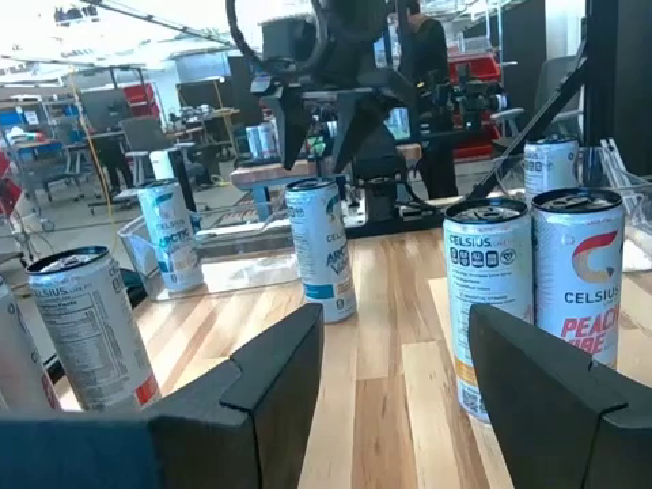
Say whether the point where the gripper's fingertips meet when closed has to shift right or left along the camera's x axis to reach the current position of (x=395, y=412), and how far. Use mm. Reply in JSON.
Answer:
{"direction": "right", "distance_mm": 36}

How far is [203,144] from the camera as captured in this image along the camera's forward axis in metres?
4.27

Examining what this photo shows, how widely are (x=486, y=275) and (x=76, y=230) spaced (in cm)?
416.2

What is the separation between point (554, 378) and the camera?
0.07m

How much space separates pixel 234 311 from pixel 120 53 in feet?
14.23

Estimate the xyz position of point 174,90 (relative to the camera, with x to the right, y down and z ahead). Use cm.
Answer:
(-140.2, -143.8, 422.9)

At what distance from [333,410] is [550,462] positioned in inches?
12.29

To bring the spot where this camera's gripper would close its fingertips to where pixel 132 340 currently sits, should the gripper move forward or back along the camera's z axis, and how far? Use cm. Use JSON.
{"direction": "forward", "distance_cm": 24.9}

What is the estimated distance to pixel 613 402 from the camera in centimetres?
5.7

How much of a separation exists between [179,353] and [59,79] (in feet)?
14.88

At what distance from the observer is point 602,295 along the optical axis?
25.9 centimetres

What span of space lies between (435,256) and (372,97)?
0.962ft

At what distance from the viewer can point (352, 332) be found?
1.558ft

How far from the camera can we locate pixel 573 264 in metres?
0.26

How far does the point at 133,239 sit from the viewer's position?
0.65m

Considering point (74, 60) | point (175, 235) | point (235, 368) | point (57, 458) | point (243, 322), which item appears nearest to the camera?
point (57, 458)

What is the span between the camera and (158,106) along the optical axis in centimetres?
423.9

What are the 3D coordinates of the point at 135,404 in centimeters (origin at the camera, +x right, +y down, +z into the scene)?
(-15.1, 12.7, 36.0)

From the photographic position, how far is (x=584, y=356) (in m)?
0.07

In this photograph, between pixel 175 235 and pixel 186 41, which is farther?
pixel 186 41

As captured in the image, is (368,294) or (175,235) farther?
(175,235)

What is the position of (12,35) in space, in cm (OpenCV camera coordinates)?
(-264.3, -176.9, 395.1)

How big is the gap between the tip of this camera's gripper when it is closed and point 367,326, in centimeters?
37.8

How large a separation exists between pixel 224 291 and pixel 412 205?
14.34 inches

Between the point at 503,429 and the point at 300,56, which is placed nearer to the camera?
the point at 503,429

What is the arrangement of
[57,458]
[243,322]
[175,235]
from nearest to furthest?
[57,458] → [243,322] → [175,235]

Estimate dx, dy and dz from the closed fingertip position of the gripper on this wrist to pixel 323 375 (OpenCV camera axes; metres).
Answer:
(-0.021, 0.102, 0.301)
